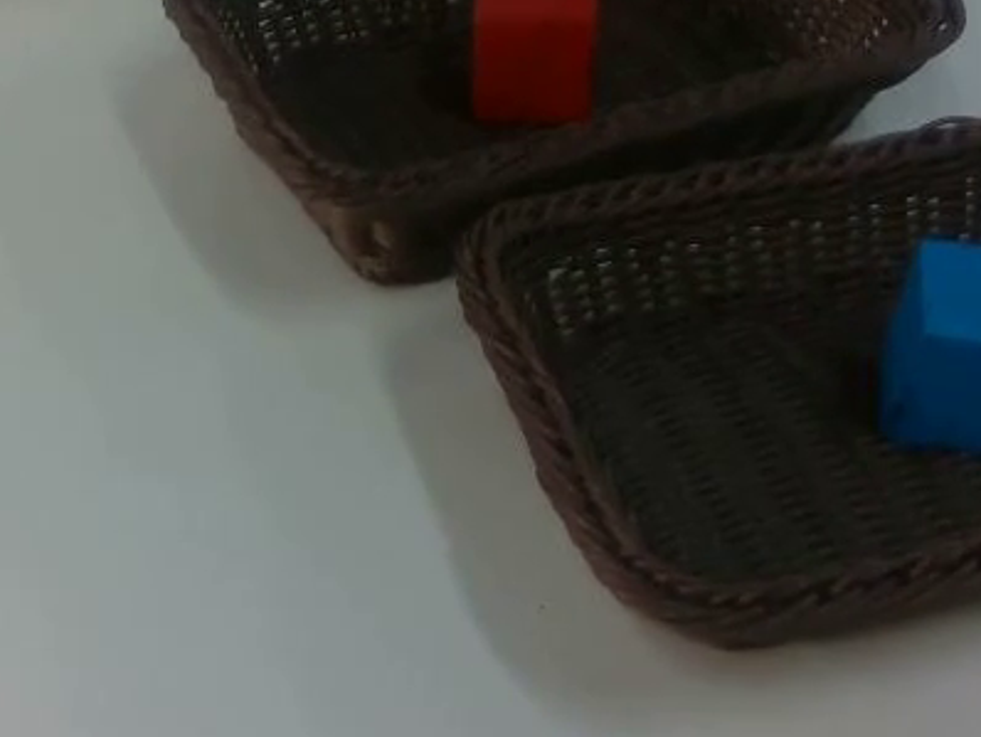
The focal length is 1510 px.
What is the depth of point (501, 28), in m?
0.606
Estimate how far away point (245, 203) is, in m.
0.642
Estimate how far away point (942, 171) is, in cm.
55.8
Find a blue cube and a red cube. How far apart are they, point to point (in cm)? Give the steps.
Blue cube: at (979, 346), depth ≈ 48.4 cm
Red cube: at (533, 35), depth ≈ 60.7 cm
Offset in the image plane ≈ 18.1 cm
Depth offset = 60.7 - 48.4 = 12.3 cm
Distance = sqrt(offset in the image plane^2 + depth offset^2) = sqrt(18.1^2 + 12.3^2) = 21.9 cm
